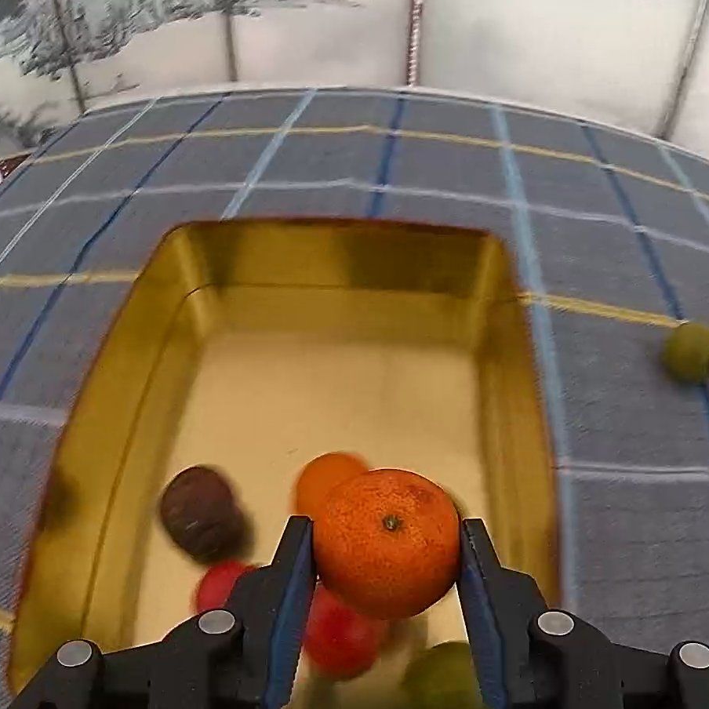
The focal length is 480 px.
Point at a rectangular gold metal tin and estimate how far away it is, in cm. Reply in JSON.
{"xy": [526, 377], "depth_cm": 18.3}
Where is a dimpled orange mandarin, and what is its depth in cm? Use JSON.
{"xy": [386, 543], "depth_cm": 10.3}
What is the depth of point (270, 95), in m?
0.455
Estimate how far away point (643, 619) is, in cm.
16.8
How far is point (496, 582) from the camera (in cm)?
8.9
